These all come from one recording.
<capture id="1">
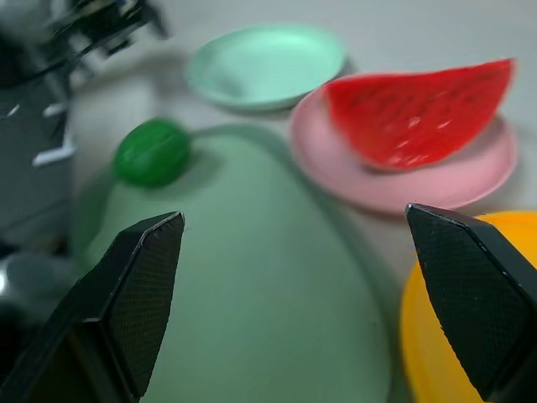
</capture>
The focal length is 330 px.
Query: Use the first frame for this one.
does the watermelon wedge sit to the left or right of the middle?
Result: right
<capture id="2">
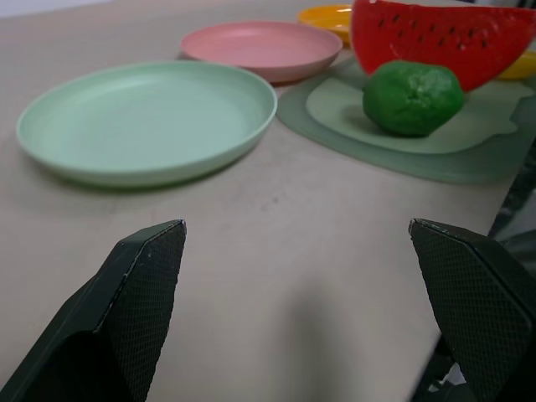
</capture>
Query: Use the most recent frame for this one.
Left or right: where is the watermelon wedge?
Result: right
